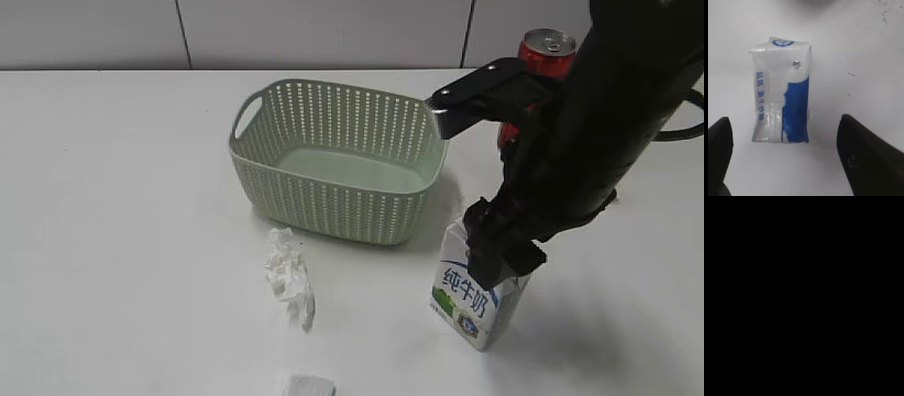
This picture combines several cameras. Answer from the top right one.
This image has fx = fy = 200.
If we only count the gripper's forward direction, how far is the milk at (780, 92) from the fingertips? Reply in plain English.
Along the tool axis, the milk at (780, 92) sits beyond the tool tip by 0.6 centimetres.
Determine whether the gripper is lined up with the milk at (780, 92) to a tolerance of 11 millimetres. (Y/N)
N
